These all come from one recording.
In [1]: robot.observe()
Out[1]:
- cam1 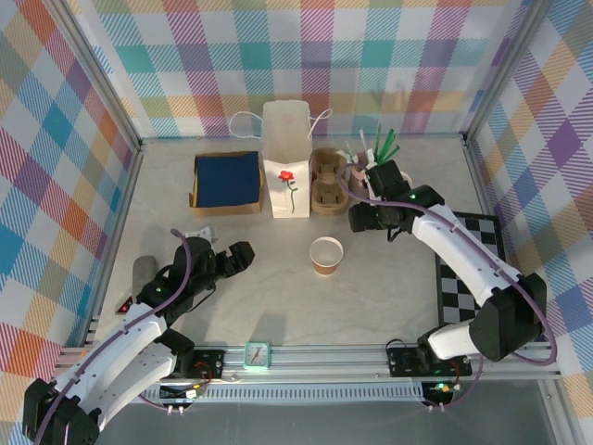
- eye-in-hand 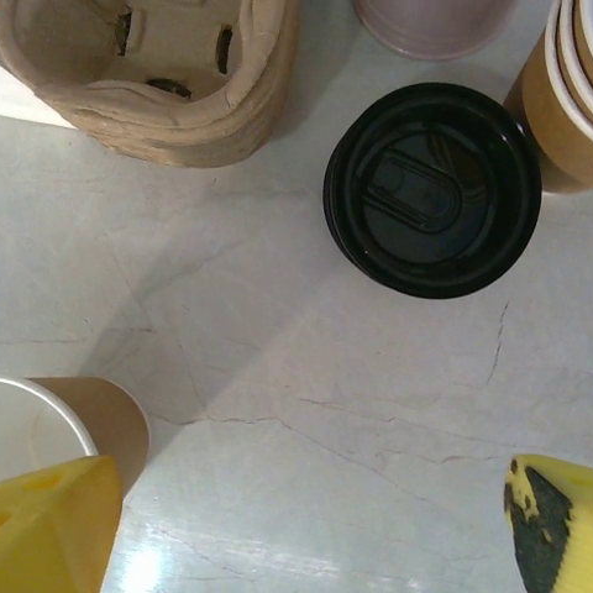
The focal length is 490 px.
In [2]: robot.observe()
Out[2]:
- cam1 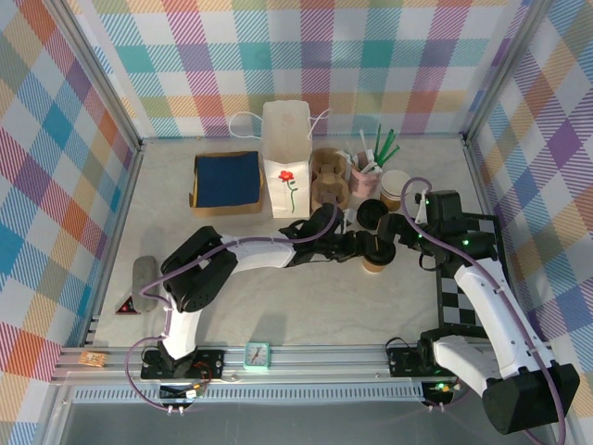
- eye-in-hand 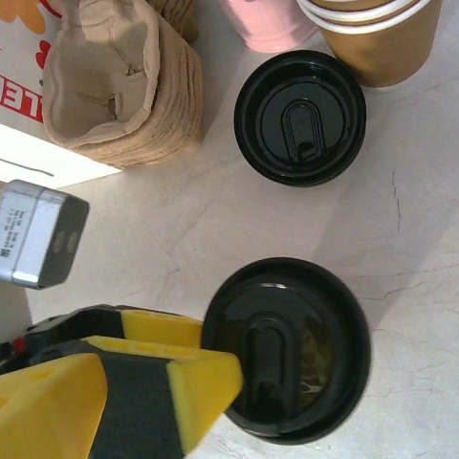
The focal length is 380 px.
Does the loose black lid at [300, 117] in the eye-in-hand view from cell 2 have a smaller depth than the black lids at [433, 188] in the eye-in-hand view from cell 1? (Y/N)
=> N.
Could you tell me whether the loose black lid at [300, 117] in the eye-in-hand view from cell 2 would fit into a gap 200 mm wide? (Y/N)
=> Y.
